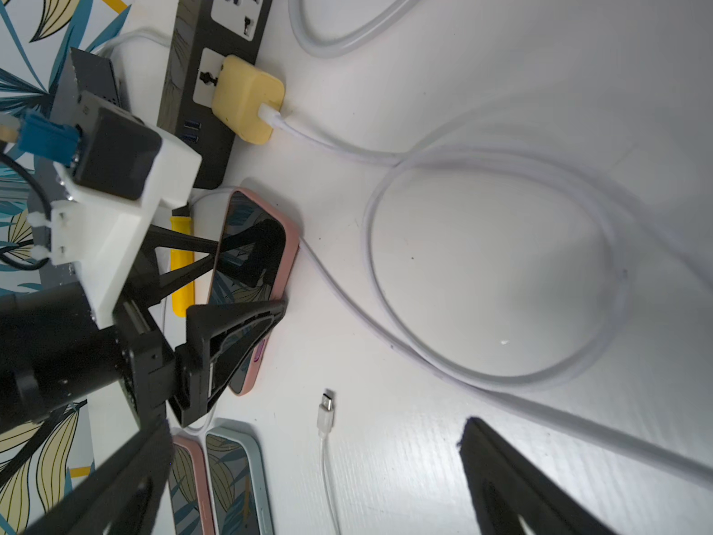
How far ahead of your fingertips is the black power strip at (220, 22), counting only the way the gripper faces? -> Roughly 0.189 meters
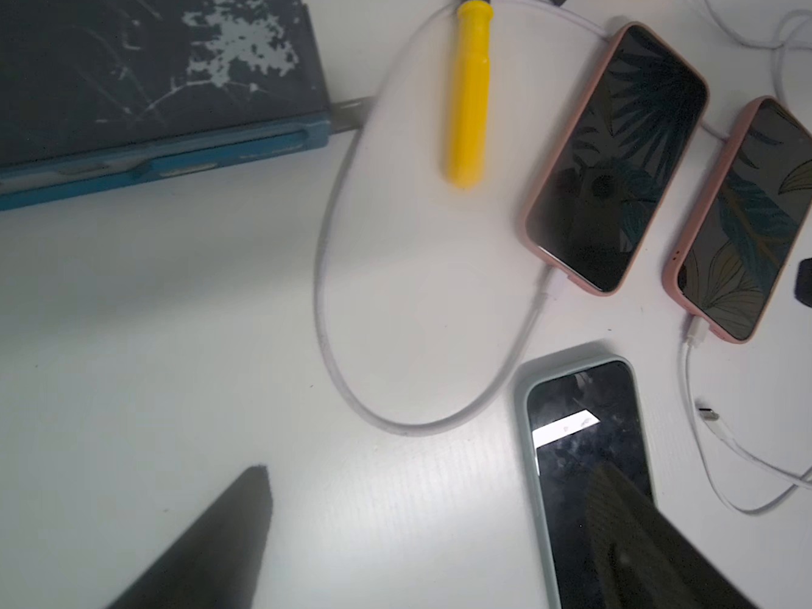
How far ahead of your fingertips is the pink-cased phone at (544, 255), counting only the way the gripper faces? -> Roughly 0.141 meters
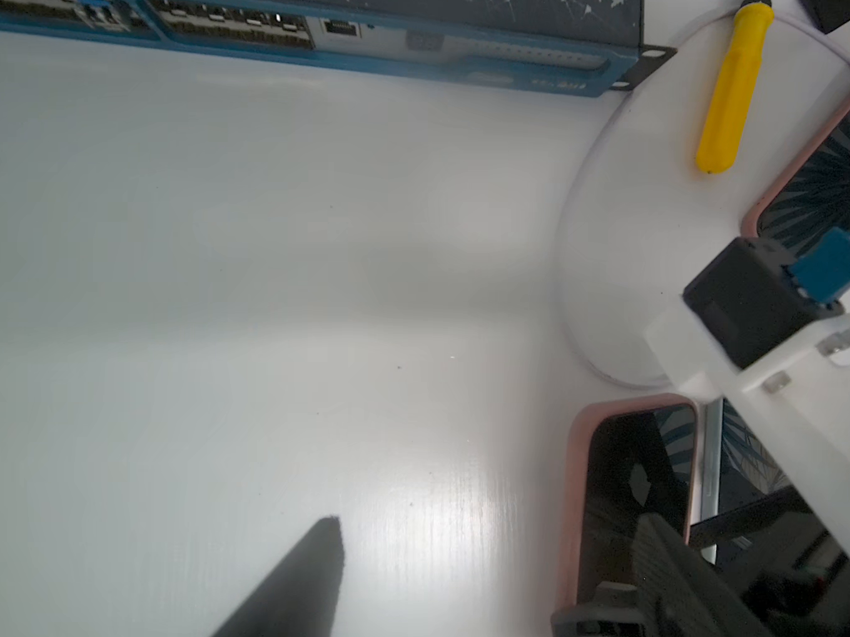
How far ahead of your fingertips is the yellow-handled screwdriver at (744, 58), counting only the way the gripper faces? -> Roughly 0.203 meters
